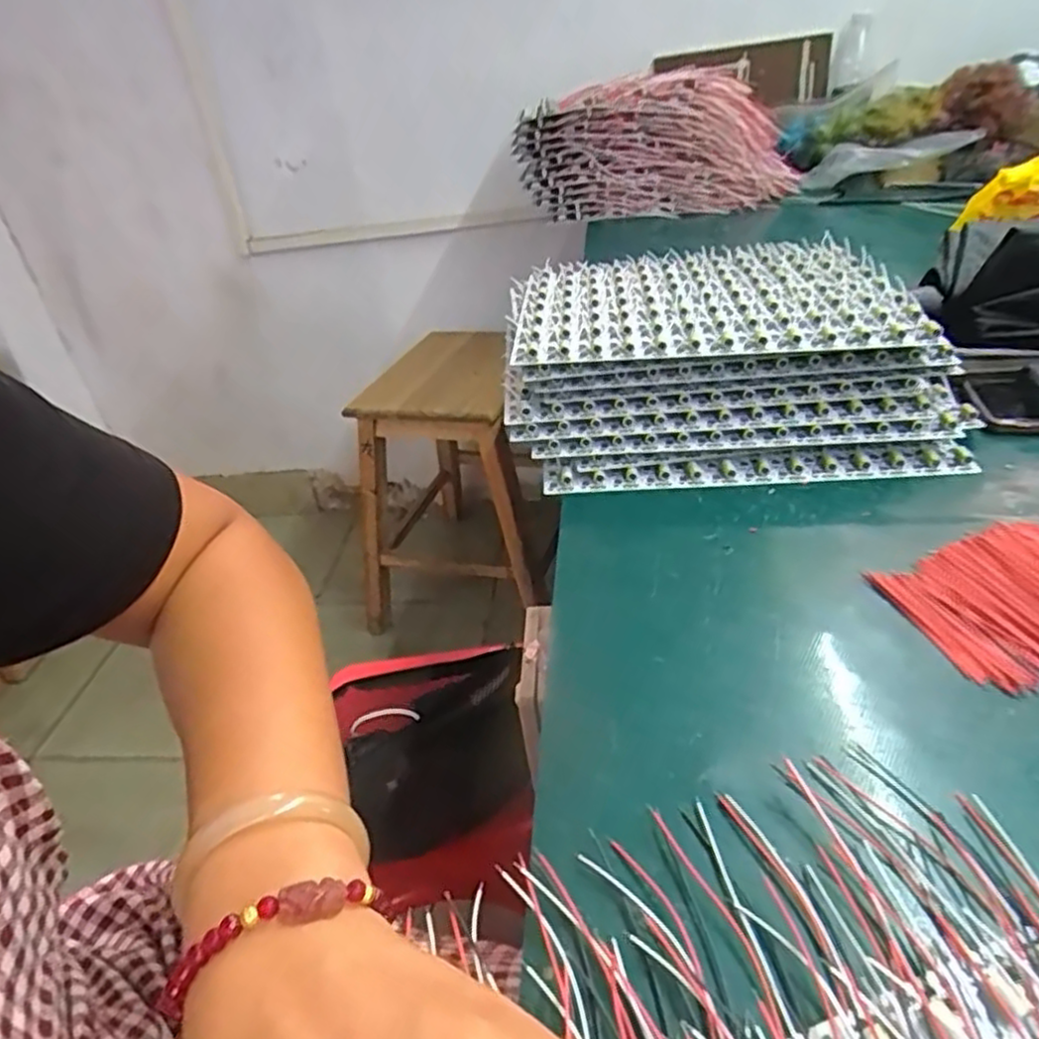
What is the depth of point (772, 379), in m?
0.546
